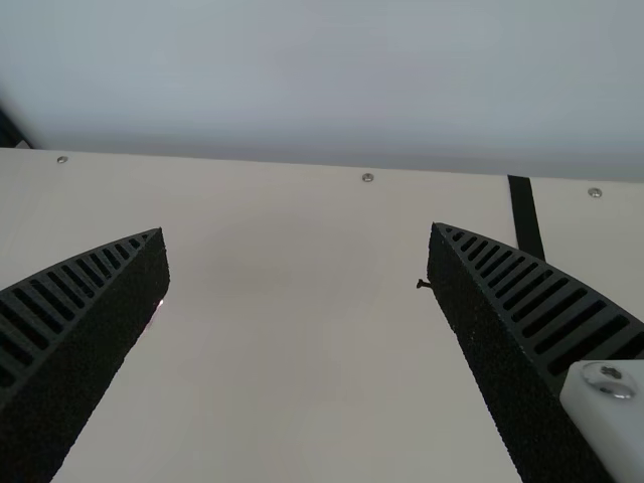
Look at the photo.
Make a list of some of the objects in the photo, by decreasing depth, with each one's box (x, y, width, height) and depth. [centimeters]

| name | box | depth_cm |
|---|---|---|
| black tape strip | [508, 176, 37, 84] | 41.2 |
| small black plastic piece | [0, 228, 169, 255] | 7.6 |

